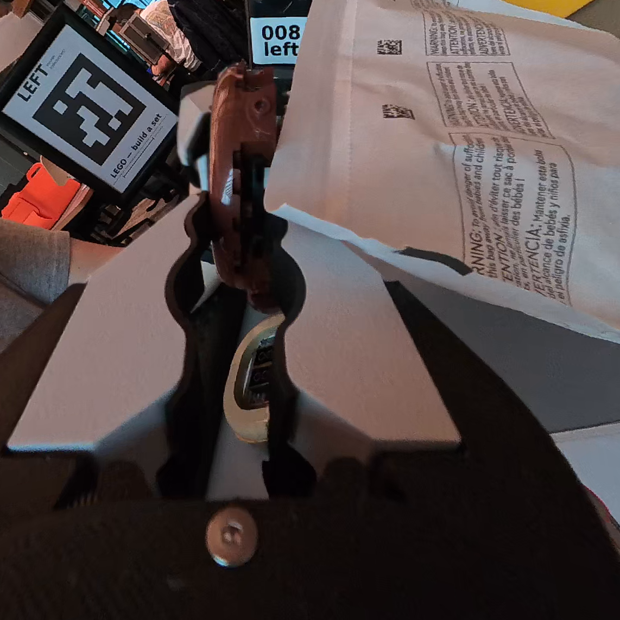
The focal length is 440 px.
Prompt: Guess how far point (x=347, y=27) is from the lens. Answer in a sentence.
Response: I'd estimate 5.6 inches.

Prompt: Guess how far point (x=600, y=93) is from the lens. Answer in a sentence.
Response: I'd estimate 6.0 inches.

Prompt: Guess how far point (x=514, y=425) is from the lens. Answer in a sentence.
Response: I'd estimate 3.0 inches.

